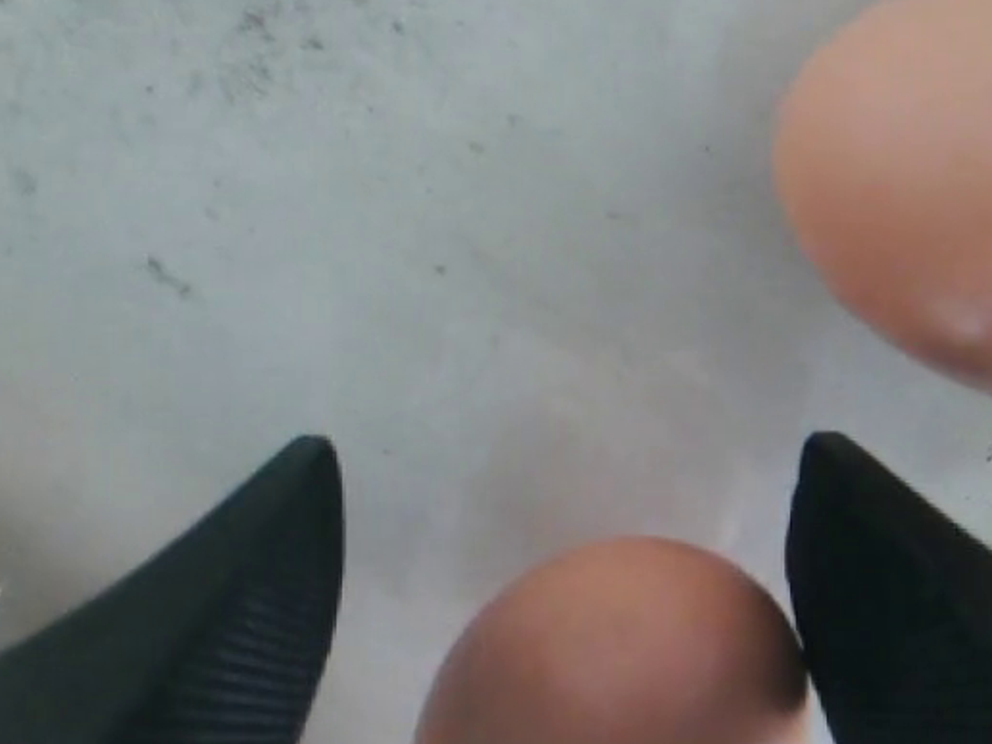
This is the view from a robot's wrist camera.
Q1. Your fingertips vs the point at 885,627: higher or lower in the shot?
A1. Higher.

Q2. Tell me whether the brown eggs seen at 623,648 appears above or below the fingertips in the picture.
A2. Below.

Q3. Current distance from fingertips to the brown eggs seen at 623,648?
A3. 0.9 inches.

